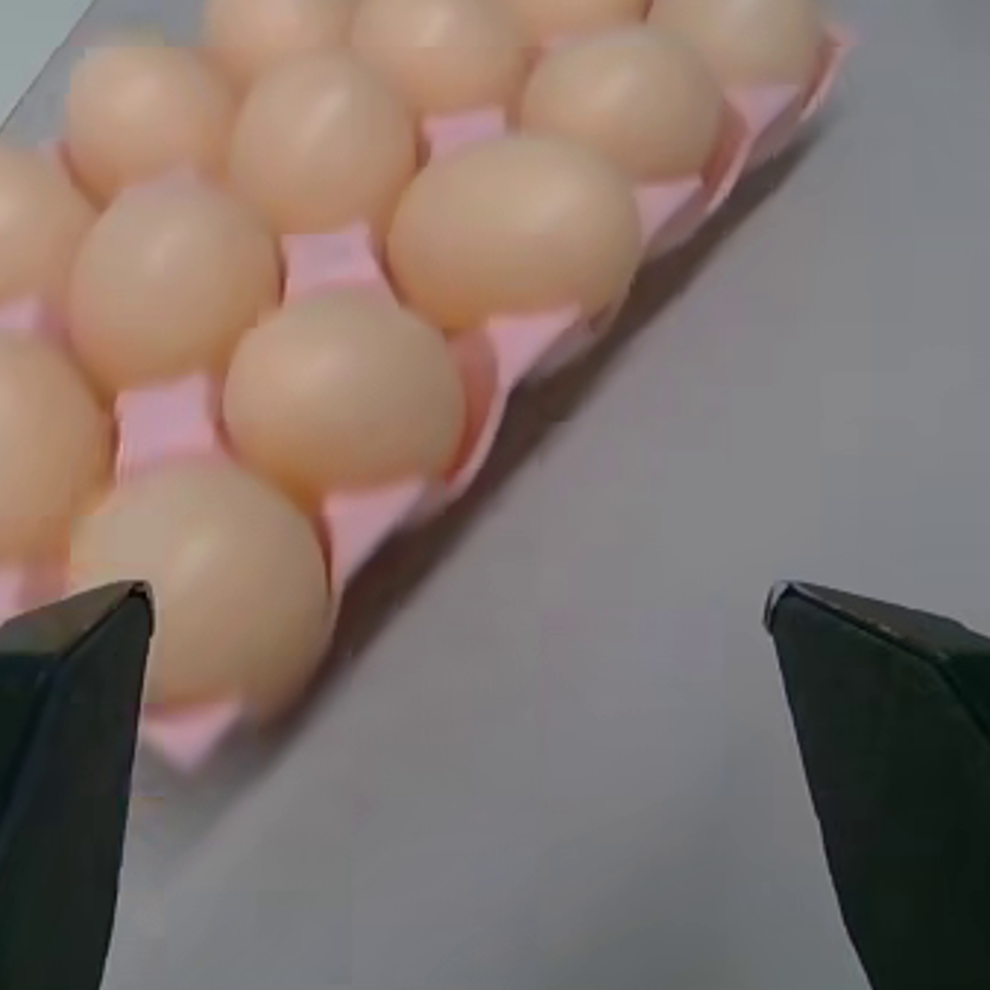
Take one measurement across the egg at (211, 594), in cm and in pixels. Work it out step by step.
Actual span ≈ 4.1 cm
Edges: (143, 470), (276, 711)
Apparent span = sqrt((276 - 143)^2 + (711 - 470)^2) = 275 px
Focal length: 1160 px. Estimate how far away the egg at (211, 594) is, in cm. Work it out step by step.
Distance = focal length * actual span / apparent span = 1160 * 4.1 / 275 = 17.3 cm
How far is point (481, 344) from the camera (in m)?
0.198
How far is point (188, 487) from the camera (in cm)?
16.9
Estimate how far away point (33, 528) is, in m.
0.184
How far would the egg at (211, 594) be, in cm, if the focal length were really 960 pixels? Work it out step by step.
Distance = focal length * actual span / apparent span = 960 * 4.1 / 275 = 14.3 cm
